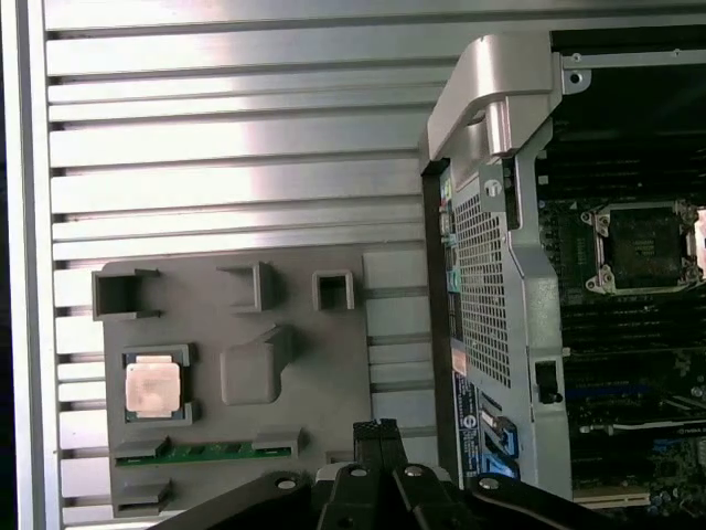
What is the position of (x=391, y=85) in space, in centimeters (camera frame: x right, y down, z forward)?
(3.5, -16.0, 38.0)

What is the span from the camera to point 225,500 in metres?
0.097

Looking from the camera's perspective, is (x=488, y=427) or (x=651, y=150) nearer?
(x=488, y=427)

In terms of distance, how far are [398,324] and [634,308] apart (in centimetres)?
19.3

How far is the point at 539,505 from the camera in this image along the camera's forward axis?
0.324ft

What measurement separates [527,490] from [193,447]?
1.031ft

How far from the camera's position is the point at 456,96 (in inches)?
9.54

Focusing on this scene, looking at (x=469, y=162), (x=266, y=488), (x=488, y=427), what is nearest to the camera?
(x=266, y=488)

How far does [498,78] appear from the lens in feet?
0.685

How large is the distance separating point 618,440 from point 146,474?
0.386 m

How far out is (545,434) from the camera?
203 mm

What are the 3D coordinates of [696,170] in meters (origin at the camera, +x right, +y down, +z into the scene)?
(0.285, -0.082, 0.357)

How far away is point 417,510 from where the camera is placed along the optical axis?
9.2cm

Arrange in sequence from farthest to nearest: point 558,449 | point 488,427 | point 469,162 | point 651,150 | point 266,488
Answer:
point 651,150 > point 488,427 > point 469,162 > point 558,449 > point 266,488

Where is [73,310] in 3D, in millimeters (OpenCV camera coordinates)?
(-238, 35, 372)

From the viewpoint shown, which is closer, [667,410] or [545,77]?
[545,77]

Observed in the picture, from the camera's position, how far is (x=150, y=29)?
37.9cm

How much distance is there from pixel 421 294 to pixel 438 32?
23.0cm

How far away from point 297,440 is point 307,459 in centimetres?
3.1

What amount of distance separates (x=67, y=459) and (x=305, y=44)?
40.8 cm

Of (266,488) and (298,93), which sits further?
(298,93)

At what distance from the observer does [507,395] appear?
0.772 ft

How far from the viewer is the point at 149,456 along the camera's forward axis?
0.340 m
